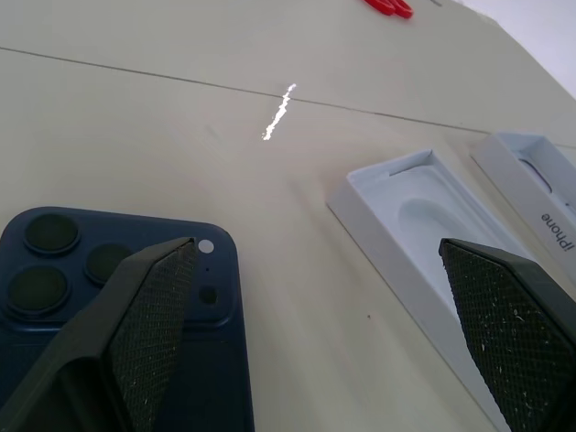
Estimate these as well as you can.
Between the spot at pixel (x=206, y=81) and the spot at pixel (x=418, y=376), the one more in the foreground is the spot at pixel (x=418, y=376).
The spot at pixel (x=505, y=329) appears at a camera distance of 73 mm.
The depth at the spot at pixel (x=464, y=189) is 248 mm.
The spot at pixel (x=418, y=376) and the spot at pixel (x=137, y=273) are 137 mm apart.
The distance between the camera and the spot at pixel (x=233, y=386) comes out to 109 mm.
